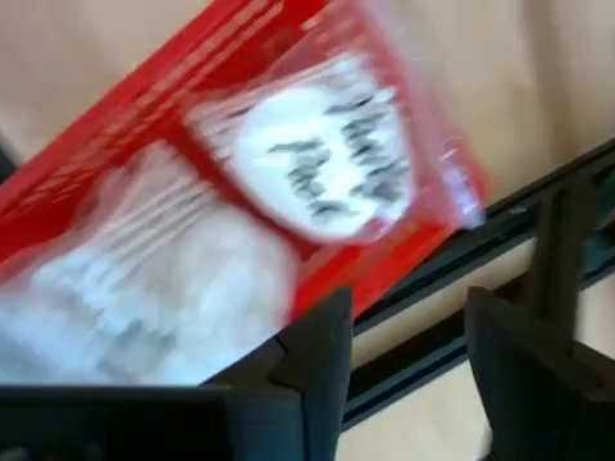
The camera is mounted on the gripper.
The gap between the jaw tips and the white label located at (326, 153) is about 6.8 cm.
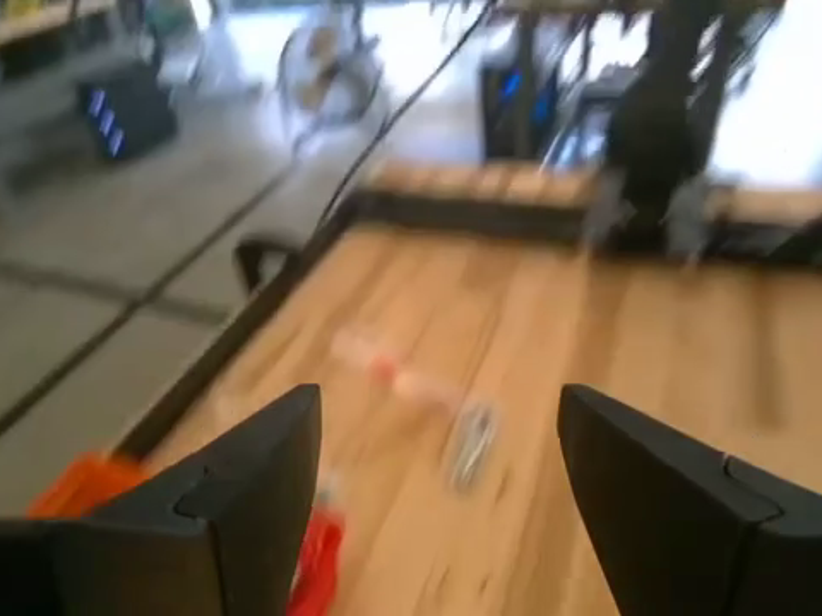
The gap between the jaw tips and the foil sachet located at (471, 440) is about 35.8 cm.
